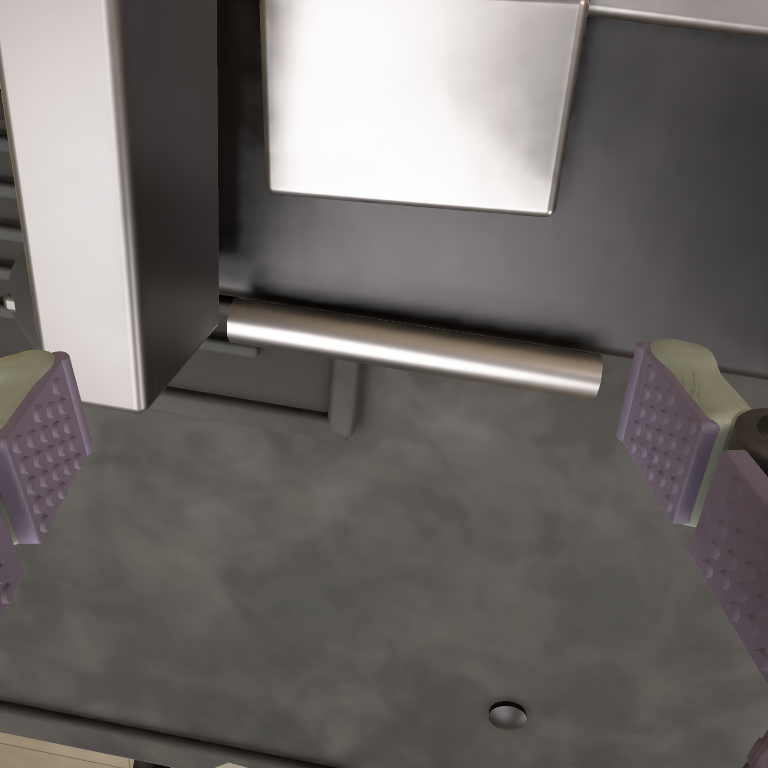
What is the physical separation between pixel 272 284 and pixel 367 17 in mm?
92

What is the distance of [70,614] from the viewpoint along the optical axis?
1.299ft

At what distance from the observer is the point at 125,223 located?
0.525 ft

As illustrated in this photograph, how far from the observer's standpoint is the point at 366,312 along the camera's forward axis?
0.250 metres

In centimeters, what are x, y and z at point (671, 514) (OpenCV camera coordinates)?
(5.0, 2.3, 12.4)

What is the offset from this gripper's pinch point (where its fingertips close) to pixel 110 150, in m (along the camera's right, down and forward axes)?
(-0.053, -0.052, 0.012)

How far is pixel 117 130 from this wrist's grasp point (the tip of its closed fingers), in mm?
76

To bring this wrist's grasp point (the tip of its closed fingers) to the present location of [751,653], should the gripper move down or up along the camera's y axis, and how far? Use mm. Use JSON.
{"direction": "down", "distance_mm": 37}

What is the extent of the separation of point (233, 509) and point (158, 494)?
3.7 cm

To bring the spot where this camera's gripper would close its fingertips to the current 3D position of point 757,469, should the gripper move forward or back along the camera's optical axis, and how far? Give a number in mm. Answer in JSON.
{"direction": "back", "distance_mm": 37}

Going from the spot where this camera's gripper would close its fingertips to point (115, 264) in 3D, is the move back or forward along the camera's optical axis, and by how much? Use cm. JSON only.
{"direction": "forward", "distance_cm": 2.5}

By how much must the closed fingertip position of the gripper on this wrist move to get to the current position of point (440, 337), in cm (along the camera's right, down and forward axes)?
(2.4, -1.7, 9.6)

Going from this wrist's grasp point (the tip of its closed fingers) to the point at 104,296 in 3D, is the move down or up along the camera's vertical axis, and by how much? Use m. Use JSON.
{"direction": "up", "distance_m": 0.023}

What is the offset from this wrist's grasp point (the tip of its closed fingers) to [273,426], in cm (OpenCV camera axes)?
(-4.2, 1.6, 16.3)

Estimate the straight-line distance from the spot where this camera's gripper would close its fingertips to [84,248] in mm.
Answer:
76

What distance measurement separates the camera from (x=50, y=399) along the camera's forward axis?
0.123 m

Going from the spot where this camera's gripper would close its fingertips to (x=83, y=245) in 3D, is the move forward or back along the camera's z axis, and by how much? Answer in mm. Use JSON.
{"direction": "forward", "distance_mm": 24}

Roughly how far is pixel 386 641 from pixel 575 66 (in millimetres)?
288

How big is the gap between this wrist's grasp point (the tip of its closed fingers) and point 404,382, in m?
0.156

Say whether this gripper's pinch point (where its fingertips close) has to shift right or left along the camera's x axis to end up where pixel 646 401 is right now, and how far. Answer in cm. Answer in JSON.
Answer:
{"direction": "right", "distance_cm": 5.4}
